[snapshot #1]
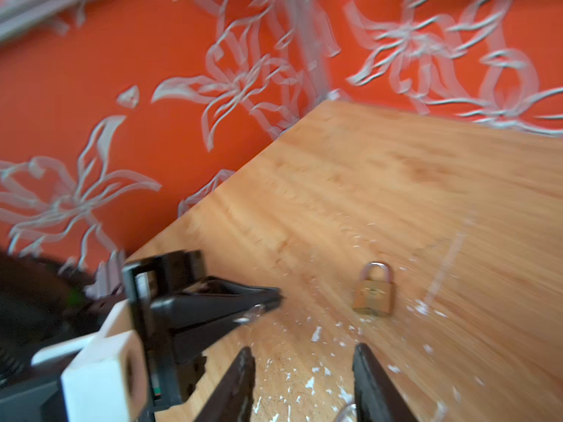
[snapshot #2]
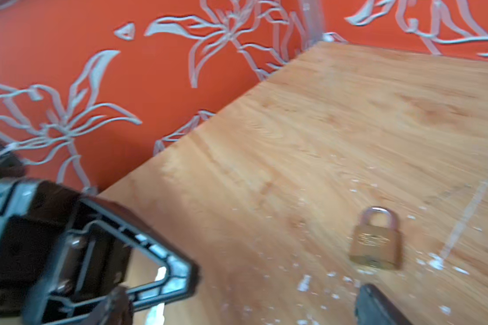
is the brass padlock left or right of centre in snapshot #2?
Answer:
right
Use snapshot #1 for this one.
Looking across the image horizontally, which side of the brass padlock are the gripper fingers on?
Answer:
left
